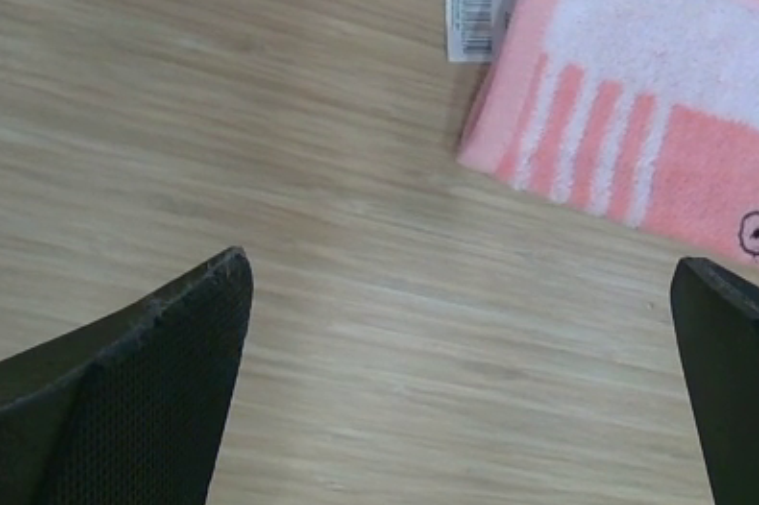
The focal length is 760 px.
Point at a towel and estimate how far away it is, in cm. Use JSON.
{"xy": [679, 95], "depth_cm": 33.5}
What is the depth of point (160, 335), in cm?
10.3
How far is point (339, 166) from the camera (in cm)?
30.9
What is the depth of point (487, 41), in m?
0.32
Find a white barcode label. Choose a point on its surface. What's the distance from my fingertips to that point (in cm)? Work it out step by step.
Where the fingertips would meet: at (469, 269), depth ≈ 14.9 cm
White barcode label: at (477, 10), depth ≈ 31.5 cm
Ahead = object depth - fingertip depth = 31.5 - 14.9 = 16.6 cm
Right of the fingertips ≈ 0.0 cm
Down from the fingertips ≈ -8.8 cm
Straight-line distance = sqrt(ahead^2 + right^2 + down^2) = sqrt(16.6^2 + 0.0^2 + (-8.8)^2) = 18.8 cm
